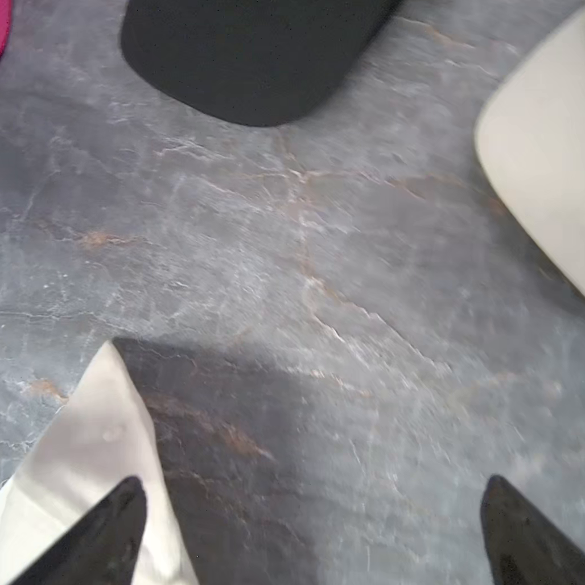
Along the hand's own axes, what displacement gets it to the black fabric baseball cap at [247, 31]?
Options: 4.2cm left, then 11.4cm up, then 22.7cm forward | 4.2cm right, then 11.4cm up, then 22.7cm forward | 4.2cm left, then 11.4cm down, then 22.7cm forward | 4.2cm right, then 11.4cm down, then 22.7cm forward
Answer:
4.2cm left, then 11.4cm up, then 22.7cm forward
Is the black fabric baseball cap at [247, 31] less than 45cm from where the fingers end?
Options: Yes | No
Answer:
Yes
